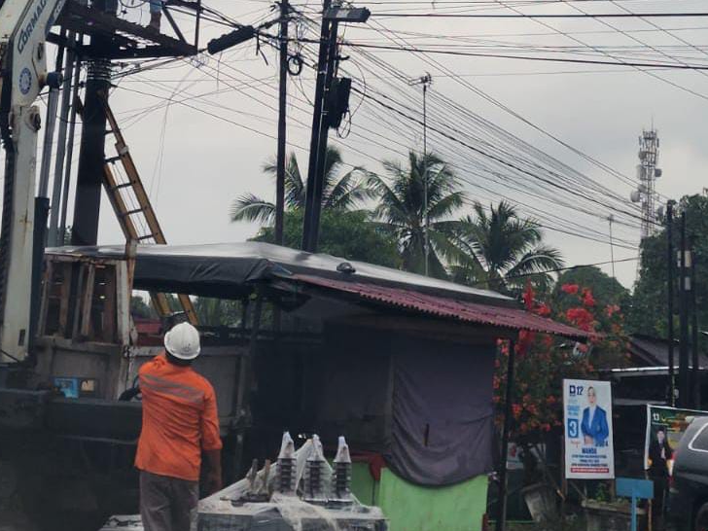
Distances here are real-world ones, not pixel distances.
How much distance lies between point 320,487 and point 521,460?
549 inches

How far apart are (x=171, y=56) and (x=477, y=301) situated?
798 centimetres

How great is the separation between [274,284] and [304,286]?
26 cm

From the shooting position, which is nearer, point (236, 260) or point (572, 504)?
point (236, 260)

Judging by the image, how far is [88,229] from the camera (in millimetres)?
18502

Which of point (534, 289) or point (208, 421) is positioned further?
point (534, 289)

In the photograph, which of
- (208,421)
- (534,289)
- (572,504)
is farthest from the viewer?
(534,289)

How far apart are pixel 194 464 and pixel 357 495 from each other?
128 inches

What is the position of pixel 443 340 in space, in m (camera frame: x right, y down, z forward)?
(0.94, 0.79, 12.34)

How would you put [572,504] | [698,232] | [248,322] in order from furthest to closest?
[698,232] > [572,504] > [248,322]

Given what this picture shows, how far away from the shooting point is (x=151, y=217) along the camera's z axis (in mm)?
19346

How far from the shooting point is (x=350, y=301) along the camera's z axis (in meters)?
10.3

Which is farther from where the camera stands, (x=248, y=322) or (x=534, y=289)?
(x=534, y=289)

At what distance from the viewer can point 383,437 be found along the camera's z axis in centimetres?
1156

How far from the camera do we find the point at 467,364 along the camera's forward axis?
12.8 m

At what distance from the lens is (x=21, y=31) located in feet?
35.4

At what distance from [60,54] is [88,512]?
9.84 m

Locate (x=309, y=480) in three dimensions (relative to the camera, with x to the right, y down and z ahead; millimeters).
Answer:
(-282, 1372, 7541)

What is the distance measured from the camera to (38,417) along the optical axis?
31.3 feet

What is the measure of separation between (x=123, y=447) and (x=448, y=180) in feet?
90.6

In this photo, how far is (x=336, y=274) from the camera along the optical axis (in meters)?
11.1

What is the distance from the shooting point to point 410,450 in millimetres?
11770

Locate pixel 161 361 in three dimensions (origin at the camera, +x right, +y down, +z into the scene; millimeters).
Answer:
(-1346, 671, 8286)
